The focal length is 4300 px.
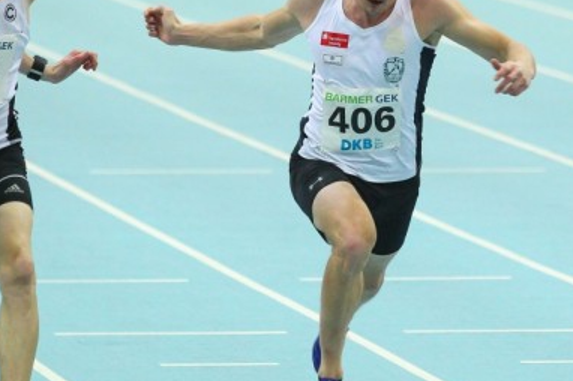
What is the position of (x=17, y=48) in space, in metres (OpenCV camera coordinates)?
(-0.94, -0.50, 15.06)

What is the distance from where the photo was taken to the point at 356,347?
18.8 meters

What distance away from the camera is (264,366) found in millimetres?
18098

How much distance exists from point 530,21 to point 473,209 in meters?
12.0

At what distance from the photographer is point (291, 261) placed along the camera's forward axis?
2167 centimetres

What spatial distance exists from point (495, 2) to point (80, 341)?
18.9m

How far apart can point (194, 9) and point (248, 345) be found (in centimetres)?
1693

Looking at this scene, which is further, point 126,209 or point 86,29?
point 86,29

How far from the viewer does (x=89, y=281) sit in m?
20.6

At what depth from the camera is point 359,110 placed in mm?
15388

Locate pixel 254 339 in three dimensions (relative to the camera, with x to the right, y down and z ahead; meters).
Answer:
(-0.14, 0.66, 18.91)

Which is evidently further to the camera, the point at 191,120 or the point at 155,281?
the point at 191,120

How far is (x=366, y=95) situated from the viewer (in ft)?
50.2

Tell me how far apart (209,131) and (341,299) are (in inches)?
479

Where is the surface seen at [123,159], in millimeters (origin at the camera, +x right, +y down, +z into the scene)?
(-974, -184, 25756)

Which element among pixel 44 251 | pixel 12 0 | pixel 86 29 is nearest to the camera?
pixel 12 0

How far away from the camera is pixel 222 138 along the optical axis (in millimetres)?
27018

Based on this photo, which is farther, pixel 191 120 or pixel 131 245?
pixel 191 120

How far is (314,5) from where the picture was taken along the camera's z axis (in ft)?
50.9

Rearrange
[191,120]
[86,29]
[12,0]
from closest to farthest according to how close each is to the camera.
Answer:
[12,0]
[191,120]
[86,29]

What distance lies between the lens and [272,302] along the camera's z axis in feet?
66.1

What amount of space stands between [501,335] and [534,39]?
49.5 ft

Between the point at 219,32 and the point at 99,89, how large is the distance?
13.9m
